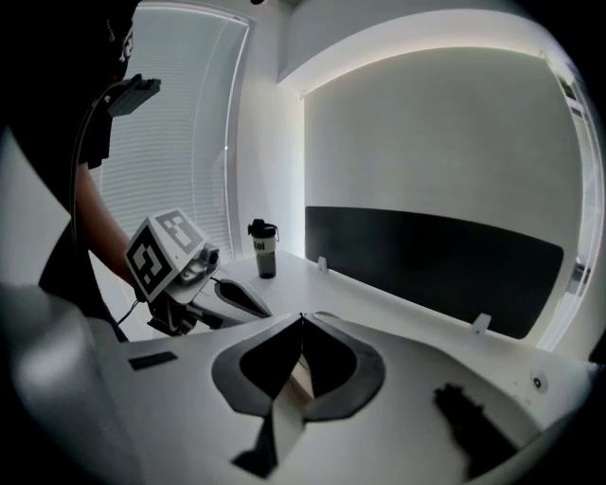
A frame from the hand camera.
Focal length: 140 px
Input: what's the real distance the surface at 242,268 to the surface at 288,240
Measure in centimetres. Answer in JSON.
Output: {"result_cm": 35.9}
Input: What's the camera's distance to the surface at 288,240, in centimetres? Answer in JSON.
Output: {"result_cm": 88.0}
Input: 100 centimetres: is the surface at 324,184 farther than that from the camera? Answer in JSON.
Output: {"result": false}
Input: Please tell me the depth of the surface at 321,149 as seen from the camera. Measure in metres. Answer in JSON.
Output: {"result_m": 0.692}
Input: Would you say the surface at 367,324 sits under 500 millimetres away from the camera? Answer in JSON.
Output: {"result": true}
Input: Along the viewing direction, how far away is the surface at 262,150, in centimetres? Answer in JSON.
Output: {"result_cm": 66.4}
